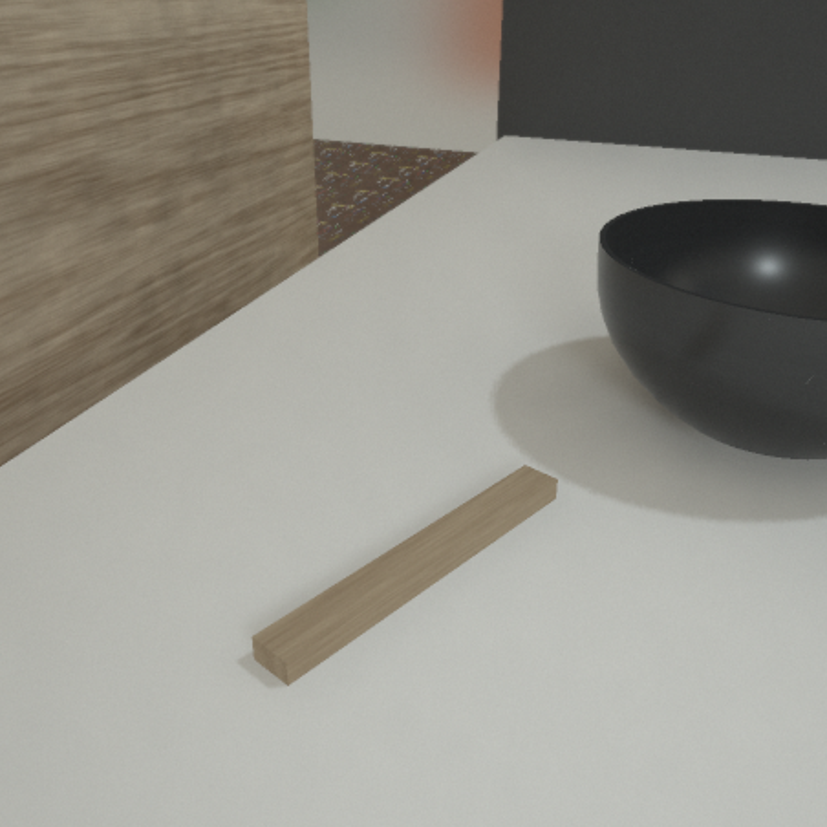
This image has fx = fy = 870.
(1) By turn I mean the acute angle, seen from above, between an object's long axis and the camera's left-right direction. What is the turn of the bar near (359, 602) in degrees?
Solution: 47 degrees.
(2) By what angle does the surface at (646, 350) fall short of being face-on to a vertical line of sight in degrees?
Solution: 74 degrees.
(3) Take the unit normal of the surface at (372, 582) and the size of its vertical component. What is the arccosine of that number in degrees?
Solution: 0 degrees.
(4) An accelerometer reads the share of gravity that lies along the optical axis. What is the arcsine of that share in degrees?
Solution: 28 degrees.
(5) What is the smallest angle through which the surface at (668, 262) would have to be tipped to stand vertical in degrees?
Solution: 15 degrees.
